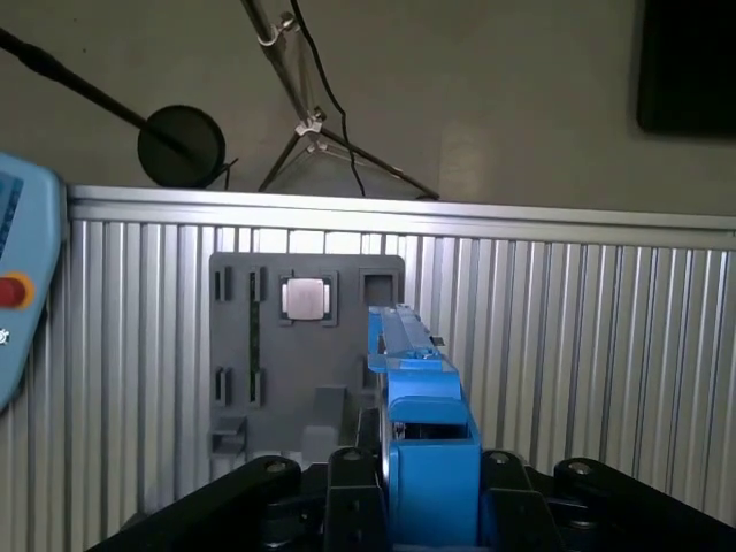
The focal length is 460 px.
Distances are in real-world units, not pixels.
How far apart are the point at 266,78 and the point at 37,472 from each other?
3.521 ft

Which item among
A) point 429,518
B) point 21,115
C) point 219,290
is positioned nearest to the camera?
point 429,518

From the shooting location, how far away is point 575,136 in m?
1.305

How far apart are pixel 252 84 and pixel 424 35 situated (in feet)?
1.656

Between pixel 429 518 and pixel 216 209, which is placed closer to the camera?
pixel 429 518

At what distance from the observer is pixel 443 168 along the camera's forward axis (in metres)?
1.286

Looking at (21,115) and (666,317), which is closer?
(666,317)

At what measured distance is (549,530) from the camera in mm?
83

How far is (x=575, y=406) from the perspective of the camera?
0.508m

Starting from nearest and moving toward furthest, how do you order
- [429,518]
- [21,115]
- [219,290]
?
[429,518] → [219,290] → [21,115]

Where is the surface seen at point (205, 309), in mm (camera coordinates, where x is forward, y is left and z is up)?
(485, 173, -29)

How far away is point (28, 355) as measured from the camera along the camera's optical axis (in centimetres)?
48.1

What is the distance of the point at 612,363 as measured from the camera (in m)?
0.510

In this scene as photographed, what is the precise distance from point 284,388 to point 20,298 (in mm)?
272

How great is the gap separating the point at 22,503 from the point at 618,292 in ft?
2.265

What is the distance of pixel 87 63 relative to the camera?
122.3 centimetres

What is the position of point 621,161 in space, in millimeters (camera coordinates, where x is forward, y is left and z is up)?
(1312, -738, 351)

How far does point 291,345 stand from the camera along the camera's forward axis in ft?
1.593

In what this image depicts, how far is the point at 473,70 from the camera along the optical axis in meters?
1.289

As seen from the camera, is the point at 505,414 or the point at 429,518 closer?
the point at 429,518

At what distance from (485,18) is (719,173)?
2.683 ft

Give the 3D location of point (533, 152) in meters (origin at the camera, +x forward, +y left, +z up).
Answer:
(1.300, -0.474, 0.373)

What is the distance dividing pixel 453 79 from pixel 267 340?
108.2 cm
